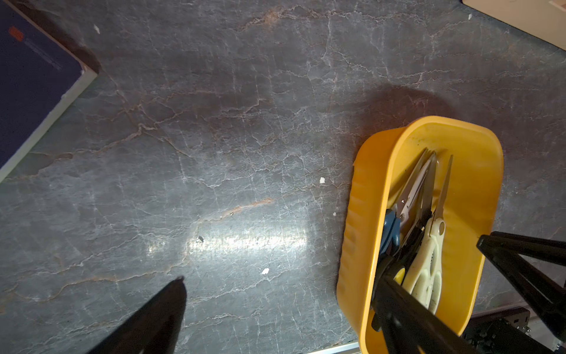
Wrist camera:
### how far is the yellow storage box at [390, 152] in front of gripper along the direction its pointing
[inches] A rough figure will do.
Around 4 in to go.

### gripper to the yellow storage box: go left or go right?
Hmm, right.

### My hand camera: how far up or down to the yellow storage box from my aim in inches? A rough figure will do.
That's 1 in up, gripper frame.

